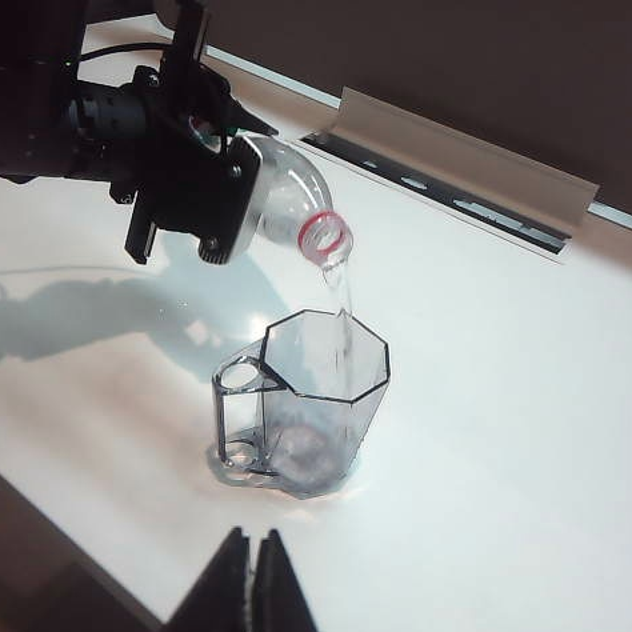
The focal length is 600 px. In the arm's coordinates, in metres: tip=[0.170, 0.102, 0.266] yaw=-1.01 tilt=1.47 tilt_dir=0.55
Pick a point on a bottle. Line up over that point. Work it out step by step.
Bottle: at (300, 219)
Going straight down, the gripper lands: below the image
Offset right in the image ≈ 0.010 m
Offset up in the image ≈ 0.268 m
Image right, in the arm's axes = (cos(yaw), sin(yaw)) = (cos(-1.01), sin(-1.01)) = (0.532, -0.847)
Image up, in the arm's axes = (-sin(yaw), cos(yaw)) = (0.847, 0.532)
Move = offset right * image right + offset up * image up = 0.010 * (0.532, -0.847) + 0.268 * (0.847, 0.532) = (0.232, 0.134) m
Goal = tip + move = (0.170, 0.102) + (0.232, 0.134) = (0.402, 0.236) m
Distance to move = sqrt(0.232^2 + 0.134^2) = 0.268 m
Lined up to begin with (within 0.02 m)? 0.268 >= 0.02, so no
